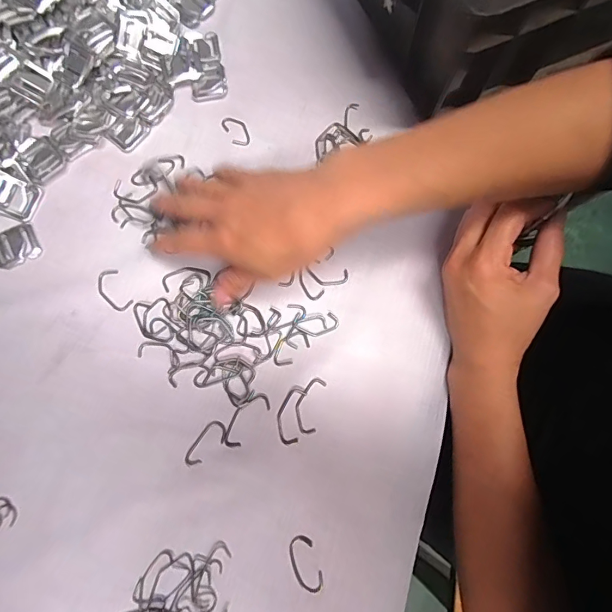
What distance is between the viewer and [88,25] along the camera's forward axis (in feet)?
1.17

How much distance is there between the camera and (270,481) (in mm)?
300

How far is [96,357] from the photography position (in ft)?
1.05

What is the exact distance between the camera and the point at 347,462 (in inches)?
12.01

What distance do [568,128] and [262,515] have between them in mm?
293

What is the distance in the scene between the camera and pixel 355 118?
371 millimetres

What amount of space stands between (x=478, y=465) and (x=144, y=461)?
0.749 feet

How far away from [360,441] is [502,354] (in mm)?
115

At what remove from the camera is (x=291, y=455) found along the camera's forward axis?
0.30m

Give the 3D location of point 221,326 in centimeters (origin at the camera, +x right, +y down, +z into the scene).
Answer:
(-6.4, 1.6, 32.6)

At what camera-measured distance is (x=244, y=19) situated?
0.40 meters

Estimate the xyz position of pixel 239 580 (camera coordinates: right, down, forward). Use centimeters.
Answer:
(-4.4, 18.3, 28.8)

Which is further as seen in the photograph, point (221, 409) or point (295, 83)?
point (295, 83)

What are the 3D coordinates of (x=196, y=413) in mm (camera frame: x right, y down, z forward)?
(-79, 78, 311)

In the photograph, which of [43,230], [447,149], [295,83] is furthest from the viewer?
[295,83]

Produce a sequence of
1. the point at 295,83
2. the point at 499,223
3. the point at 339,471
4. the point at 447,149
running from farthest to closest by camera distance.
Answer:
the point at 295,83, the point at 339,471, the point at 499,223, the point at 447,149

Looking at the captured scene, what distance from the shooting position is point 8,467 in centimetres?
30.1

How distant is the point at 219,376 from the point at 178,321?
52 millimetres

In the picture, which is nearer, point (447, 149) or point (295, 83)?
point (447, 149)

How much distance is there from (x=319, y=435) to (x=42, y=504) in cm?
19.8

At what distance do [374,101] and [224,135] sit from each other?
0.438ft

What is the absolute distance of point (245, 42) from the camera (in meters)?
0.39

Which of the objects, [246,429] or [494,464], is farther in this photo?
[246,429]
